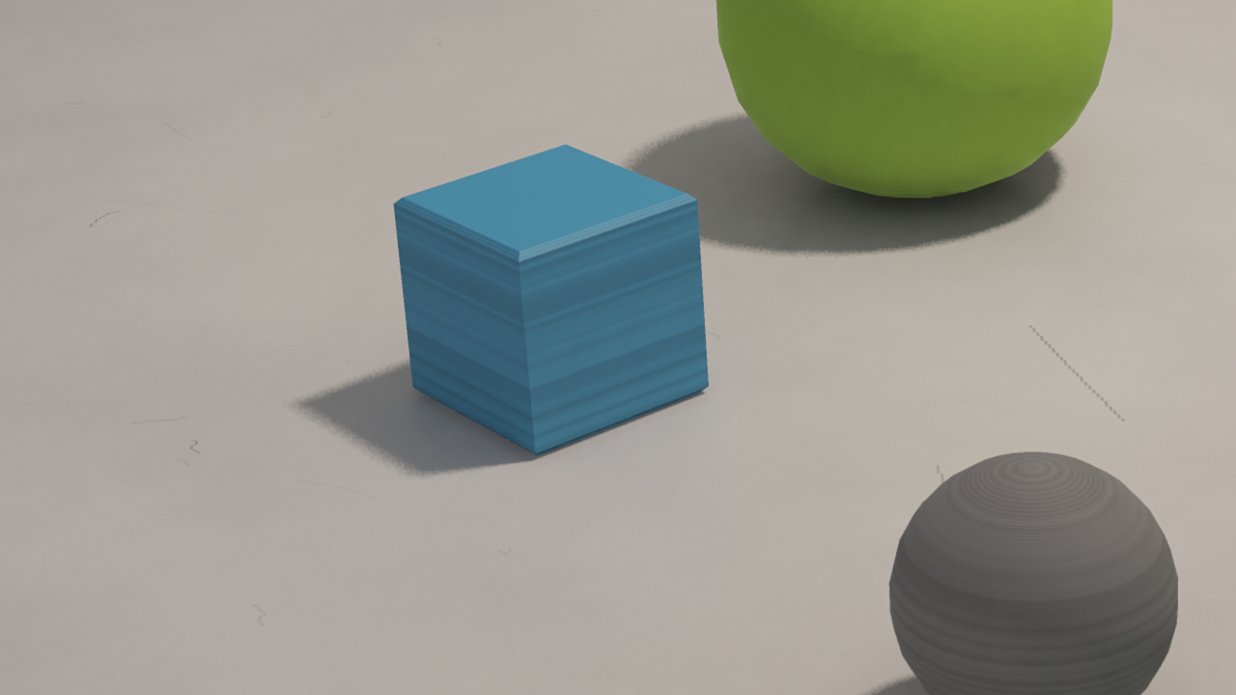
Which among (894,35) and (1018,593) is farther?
(894,35)

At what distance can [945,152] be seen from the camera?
613 mm

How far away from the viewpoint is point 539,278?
53.0cm

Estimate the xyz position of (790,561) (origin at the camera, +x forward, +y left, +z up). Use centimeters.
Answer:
(50.1, -2.9, -3.6)

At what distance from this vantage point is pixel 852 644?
0.474 meters

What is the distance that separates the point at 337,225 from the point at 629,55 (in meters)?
0.120

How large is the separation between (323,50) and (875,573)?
1.029 feet

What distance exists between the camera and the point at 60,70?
2.502ft

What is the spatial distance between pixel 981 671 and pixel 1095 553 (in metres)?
0.023

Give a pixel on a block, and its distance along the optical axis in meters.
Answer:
(552, 296), 0.533 meters

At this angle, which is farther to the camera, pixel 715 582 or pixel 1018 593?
pixel 715 582

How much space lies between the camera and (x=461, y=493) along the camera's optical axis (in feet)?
1.743

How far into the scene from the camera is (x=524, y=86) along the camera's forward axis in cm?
72.8

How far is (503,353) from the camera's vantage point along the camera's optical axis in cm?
53.9

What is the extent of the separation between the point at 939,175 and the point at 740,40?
5.0cm

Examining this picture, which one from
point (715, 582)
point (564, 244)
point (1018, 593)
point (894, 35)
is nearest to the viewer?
point (1018, 593)

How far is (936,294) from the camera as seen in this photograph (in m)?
0.597

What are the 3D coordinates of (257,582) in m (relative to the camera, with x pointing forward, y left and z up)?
(0.506, 0.061, -0.040)
